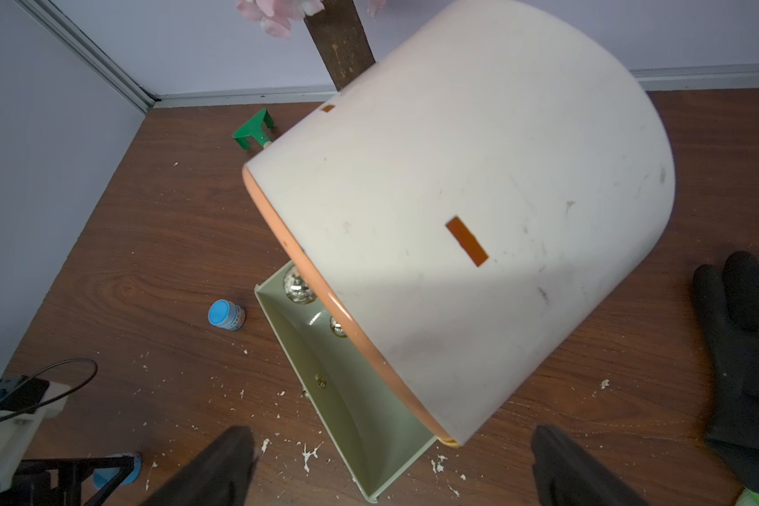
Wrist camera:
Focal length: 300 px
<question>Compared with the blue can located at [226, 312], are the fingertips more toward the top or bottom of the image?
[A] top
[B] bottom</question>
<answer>[B]</answer>
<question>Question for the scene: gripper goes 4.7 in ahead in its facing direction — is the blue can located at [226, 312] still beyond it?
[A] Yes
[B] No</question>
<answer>[A]</answer>
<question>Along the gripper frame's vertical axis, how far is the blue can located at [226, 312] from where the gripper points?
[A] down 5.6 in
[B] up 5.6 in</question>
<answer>[A]</answer>
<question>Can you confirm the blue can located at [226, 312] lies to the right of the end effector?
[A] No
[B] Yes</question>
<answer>[A]</answer>
